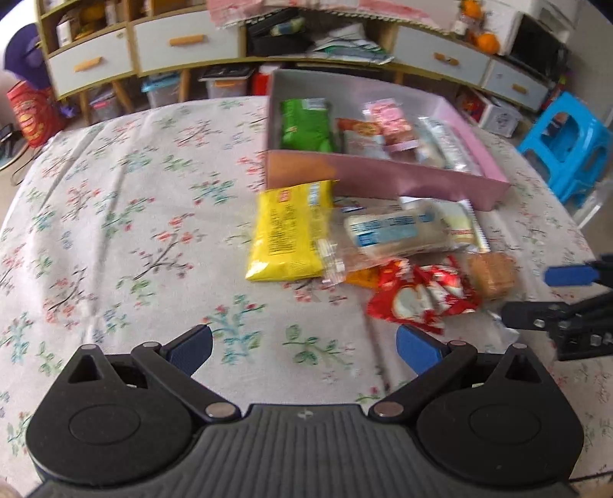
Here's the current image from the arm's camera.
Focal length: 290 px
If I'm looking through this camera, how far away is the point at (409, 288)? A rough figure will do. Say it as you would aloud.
One hundred sixty-nine millimetres

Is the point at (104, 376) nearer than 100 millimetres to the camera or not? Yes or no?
Yes

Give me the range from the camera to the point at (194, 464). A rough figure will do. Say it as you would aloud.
Forty-one millimetres

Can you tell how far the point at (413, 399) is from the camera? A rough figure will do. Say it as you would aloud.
Sixty-three millimetres

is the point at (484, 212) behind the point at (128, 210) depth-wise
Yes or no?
Yes

